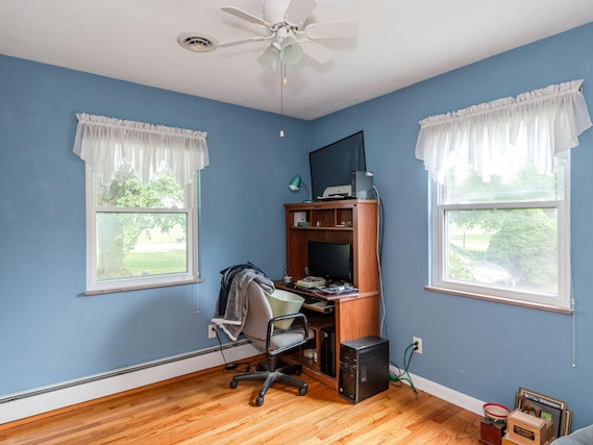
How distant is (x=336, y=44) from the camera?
236cm

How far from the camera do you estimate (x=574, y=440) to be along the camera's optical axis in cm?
185

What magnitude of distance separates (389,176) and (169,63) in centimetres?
200

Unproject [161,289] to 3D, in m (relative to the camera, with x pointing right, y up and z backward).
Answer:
(-1.16, -0.57, -3.08)

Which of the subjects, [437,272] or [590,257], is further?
[437,272]

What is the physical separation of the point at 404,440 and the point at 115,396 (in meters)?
2.15

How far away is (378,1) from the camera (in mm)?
1905

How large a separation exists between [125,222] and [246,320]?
1268 mm

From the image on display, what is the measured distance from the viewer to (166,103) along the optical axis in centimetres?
312

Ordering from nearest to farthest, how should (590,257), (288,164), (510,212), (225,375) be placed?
(590,257) < (510,212) < (225,375) < (288,164)

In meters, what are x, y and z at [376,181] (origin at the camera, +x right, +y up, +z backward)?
(0.73, 0.37, -3.35)

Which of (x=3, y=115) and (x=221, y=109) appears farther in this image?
(x=221, y=109)

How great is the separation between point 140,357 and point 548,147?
3.31 metres

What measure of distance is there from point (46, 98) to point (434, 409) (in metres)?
3.59

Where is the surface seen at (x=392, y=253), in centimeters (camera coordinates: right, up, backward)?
(84, -27, -321)

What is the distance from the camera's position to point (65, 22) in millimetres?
2044

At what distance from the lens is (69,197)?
8.71ft

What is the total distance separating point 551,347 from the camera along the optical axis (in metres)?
2.28

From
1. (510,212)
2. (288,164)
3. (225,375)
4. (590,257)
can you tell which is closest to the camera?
(590,257)

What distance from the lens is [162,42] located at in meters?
2.29

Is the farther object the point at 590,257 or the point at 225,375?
the point at 225,375

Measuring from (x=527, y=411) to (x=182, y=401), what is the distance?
2.33 m

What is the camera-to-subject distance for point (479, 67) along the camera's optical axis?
103 inches
